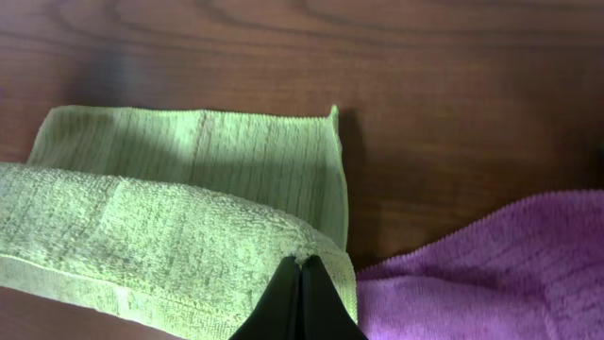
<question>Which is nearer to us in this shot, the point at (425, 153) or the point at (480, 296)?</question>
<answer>the point at (480, 296)</answer>
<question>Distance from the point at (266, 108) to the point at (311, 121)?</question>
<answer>3.7 cm</answer>
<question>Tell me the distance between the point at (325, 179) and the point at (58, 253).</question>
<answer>16.0 cm</answer>
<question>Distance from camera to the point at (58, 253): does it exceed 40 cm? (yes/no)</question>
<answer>no</answer>
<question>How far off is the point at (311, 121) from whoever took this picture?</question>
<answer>21.3 cm</answer>
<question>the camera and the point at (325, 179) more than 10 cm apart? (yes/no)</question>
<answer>yes</answer>
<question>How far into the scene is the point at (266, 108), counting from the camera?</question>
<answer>22.6 cm</answer>
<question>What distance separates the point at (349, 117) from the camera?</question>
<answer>20.8 cm</answer>
